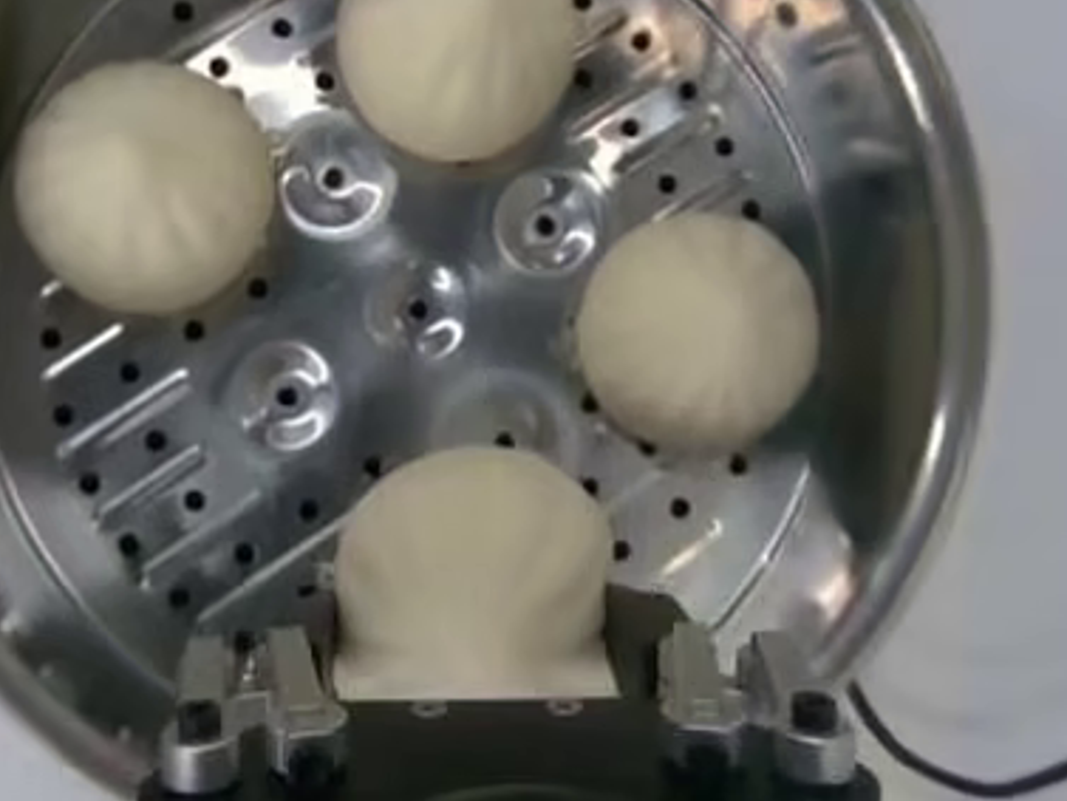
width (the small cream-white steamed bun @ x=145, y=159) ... 7.3 cm.
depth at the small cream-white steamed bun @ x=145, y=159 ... 26.5 cm.
